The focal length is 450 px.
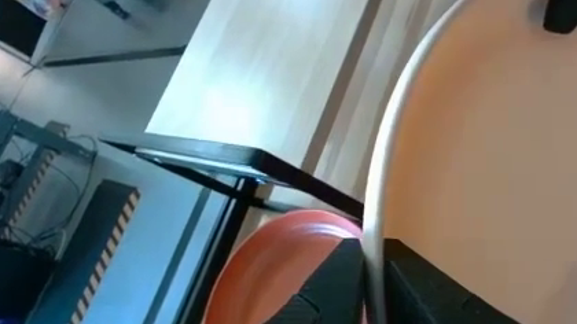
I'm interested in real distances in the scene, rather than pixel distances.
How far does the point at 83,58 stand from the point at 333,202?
14.403 feet

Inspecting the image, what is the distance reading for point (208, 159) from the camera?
0.837 feet

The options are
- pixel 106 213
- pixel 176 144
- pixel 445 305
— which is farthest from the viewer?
pixel 106 213

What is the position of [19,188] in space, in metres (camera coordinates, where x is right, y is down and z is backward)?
(-1.691, 0.174, -2.988)

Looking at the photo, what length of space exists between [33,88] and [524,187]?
5.164m

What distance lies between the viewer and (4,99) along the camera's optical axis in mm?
4577

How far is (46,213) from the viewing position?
3082 millimetres

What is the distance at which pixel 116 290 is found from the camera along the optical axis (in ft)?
7.161

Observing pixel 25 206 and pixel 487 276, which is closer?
pixel 487 276

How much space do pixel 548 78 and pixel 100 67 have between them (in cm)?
400.6

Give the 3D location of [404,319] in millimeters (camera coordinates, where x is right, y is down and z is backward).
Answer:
(21, 28, -77)

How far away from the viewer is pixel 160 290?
6.446 feet

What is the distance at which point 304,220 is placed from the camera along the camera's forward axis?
1.286 ft

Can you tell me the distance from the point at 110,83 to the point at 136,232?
1610 mm

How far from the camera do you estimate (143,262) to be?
2.138 meters

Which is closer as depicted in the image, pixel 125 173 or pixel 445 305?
pixel 445 305

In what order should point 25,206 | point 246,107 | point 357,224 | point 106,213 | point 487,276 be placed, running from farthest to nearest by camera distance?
point 25,206
point 106,213
point 357,224
point 246,107
point 487,276

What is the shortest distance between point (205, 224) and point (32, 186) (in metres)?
1.669

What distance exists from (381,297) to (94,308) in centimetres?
245.1

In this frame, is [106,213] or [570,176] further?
[106,213]

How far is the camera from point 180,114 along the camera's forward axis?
36.5 cm

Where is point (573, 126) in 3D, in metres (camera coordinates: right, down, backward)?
(0.093, -0.012, -0.136)

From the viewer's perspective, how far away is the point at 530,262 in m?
0.121
